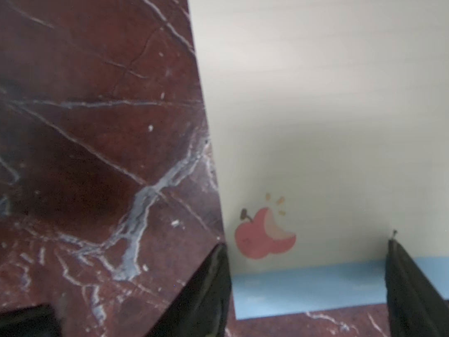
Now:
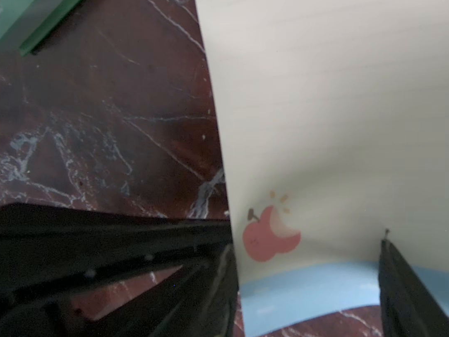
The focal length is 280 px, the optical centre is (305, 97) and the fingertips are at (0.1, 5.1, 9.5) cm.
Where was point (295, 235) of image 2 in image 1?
[290, 237]
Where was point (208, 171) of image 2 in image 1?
[153, 172]
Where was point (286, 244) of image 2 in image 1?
[280, 245]
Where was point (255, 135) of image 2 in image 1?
[248, 134]
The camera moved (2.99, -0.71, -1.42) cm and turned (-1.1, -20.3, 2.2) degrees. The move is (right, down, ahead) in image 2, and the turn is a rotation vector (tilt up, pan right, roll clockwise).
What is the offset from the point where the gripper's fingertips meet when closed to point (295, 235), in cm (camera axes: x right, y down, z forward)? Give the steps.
In image 1: (290, 237)
Lens distortion: small
Without the rotation = (290, 237) rotated by (1.1, 20.3, -2.2) degrees = (397, 235)
Disparity in x = 397 - 295 = 102 px
Pixels from centre = 397 - 305 = 92 px
Depth = (focal length * move right - pixels from centre * move ahead) / disparity = (280 * 2.99 - 92 * (-1.42)) / 102 = (837.2 - (-130.64)) / 102 = 967.84 / 102 = 9.5 cm
Right of the camera: about -0.3 cm
Down from the camera: about 4.4 cm
Offset = (right, down, depth) - fingertips = (-0.3, 4.4, 9.5) - (0.1, 5.1, 9.5) = (-0.4, -0.7, 0.0) cm
Would closing now pinch that exact spot? yes
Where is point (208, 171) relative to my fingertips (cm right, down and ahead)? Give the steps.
In image 1: (153, 172)
Lens distortion: small
Without the rotation = (153, 172) rotated by (1.1, 20.3, -2.2) degrees = (267, 162)
Disparity in x = 267 - 208 = 59 px
Pixels from centre = 267 - 305 = -38 px
Depth = (focal length * move right - pixels from centre * move ahead) / disparity = (280 * 2.99 - (-38) * (-1.42)) / 59 = (837.2 - 53.96) / 59 = 783.24 / 59 = 13.3 cm
Right of the camera: about -4.6 cm
Down from the camera: about 3.3 cm
Offset = (right, down, depth) - fingertips = (-4.6, 3.3, 13.3) - (0.1, 5.1, 9.5) = (-4.7, -1.8, 3.8) cm
Would closing now pinch that exact spot? no
